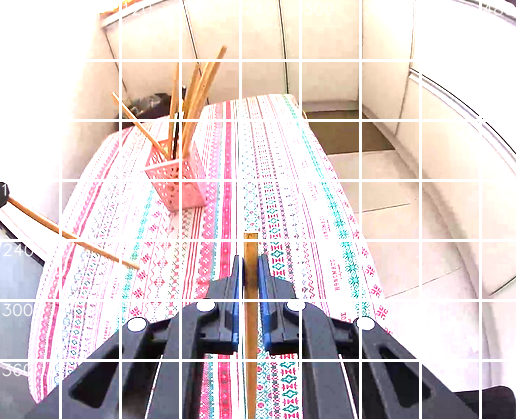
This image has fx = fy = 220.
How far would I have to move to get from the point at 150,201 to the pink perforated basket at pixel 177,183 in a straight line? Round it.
12 cm

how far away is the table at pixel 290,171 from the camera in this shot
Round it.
39 cm

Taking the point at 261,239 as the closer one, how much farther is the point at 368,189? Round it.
44 cm

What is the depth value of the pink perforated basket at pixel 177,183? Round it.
31 cm

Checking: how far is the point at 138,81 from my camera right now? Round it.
84 cm

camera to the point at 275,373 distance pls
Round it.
20 cm

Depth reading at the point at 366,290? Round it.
24 cm

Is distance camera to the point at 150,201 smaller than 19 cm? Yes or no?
no

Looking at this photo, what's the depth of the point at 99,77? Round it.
64 cm

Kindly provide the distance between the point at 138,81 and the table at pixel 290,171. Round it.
96 cm

